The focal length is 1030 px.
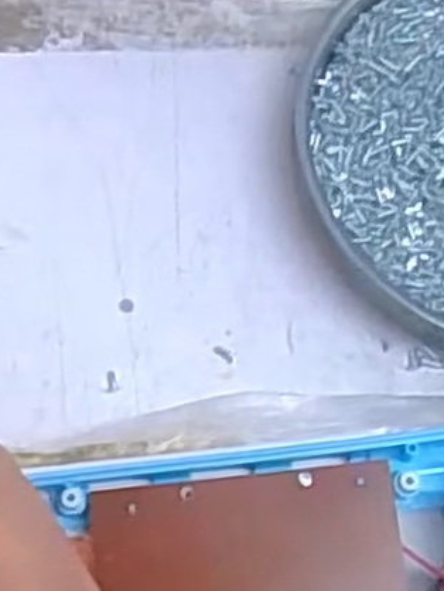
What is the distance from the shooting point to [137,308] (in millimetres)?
308

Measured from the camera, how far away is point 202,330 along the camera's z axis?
30.6 centimetres

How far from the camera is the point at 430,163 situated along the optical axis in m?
0.315

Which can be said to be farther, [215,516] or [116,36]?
[116,36]

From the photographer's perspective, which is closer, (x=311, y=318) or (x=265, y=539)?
(x=265, y=539)

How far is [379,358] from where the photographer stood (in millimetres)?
302

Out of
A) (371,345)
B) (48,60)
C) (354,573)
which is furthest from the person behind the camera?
(48,60)

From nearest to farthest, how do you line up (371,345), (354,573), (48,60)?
(354,573) < (371,345) < (48,60)

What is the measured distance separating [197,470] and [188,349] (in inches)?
2.40

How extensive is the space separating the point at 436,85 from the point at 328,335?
0.087 metres

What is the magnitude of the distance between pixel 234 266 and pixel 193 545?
100 millimetres

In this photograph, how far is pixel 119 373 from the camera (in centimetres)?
30.0

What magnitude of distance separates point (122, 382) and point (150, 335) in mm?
17

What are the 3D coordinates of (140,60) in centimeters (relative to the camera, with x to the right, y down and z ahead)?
(-2.6, -7.7, 34.1)

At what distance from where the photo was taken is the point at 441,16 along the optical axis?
327mm

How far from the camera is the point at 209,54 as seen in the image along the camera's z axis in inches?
13.48

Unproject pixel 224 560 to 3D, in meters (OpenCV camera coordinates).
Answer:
(0.001, 0.063, 0.242)

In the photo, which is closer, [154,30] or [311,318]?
[311,318]

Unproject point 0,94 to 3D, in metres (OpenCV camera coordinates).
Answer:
(-0.070, -0.064, 0.335)

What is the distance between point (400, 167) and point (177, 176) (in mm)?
69

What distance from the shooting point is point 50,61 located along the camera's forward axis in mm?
341

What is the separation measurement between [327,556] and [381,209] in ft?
0.369

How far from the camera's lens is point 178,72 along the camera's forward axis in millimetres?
339
